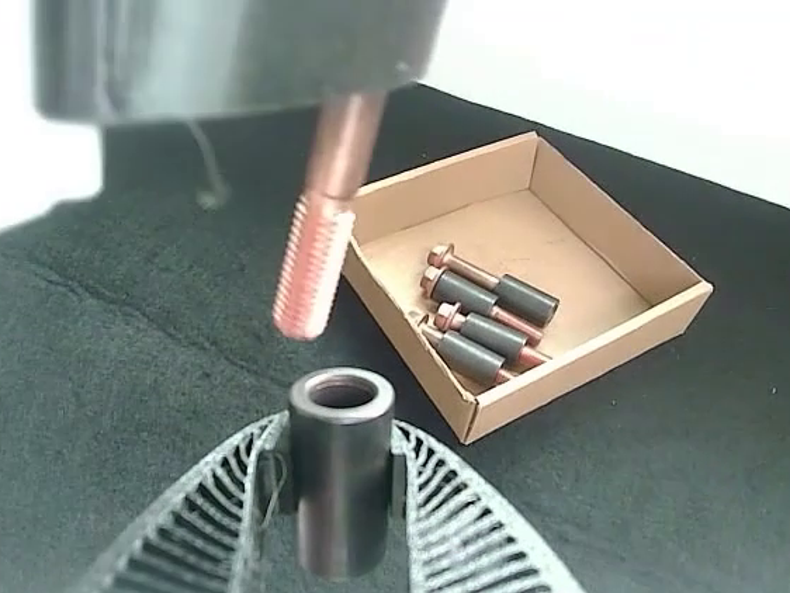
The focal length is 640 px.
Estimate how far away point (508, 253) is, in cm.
43.0
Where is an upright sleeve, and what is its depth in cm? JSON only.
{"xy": [340, 485], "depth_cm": 12.1}
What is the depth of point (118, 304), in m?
0.40
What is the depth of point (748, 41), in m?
0.42
